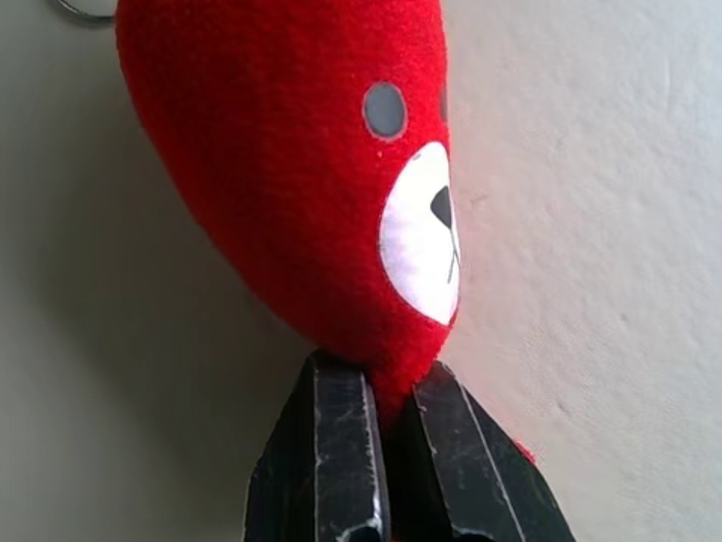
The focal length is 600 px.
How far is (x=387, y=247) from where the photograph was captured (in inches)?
2.93

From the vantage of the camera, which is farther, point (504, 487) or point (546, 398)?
point (546, 398)

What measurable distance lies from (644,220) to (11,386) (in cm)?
11.8

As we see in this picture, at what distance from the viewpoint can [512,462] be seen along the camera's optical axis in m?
0.067

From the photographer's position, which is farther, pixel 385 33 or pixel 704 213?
pixel 704 213

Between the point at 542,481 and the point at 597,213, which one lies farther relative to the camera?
the point at 597,213

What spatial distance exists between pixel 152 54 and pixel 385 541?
0.204 feet

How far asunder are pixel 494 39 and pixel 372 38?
0.043m

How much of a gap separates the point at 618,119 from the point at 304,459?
0.082m

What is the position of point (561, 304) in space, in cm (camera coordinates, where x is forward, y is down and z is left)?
(10.5, 0.6, -3.5)

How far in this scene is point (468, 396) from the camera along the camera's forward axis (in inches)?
2.99

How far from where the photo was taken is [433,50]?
0.079 meters

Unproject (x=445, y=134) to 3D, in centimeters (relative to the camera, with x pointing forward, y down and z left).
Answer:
(8.3, -1.8, -1.1)

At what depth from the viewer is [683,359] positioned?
107mm

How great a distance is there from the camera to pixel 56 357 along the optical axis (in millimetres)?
105

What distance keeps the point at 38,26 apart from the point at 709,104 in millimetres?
121

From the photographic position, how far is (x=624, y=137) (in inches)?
4.25

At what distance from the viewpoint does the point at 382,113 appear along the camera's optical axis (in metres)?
0.073

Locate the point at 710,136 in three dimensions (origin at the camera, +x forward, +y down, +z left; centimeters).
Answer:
(10.9, -2.4, -6.2)

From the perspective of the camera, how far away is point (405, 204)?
0.076 meters
